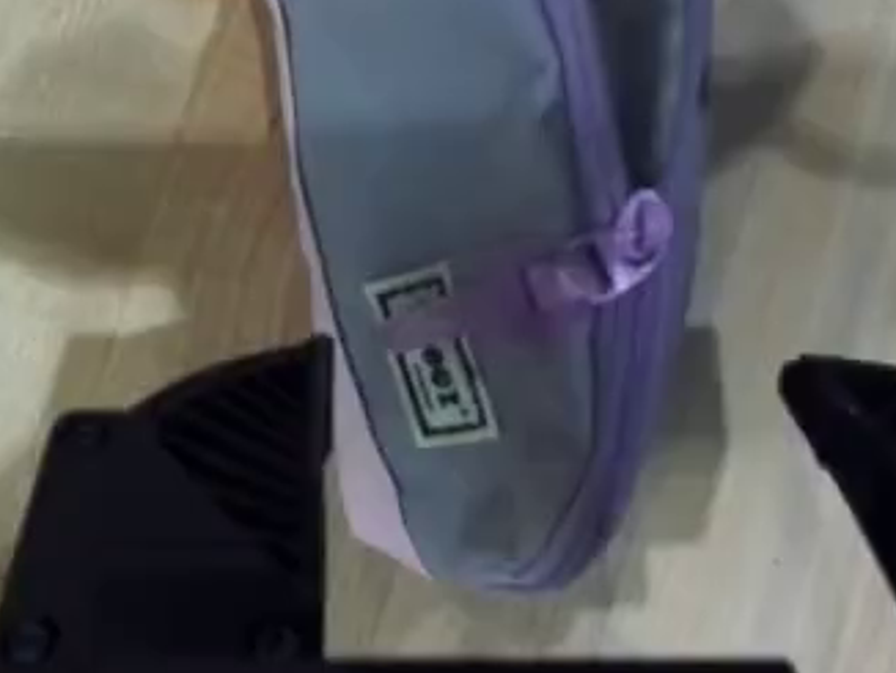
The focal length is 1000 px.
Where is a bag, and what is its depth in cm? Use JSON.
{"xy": [468, 171], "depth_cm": 19.7}
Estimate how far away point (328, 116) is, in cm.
22.3
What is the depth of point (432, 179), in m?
0.204
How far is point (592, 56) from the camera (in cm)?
17.8
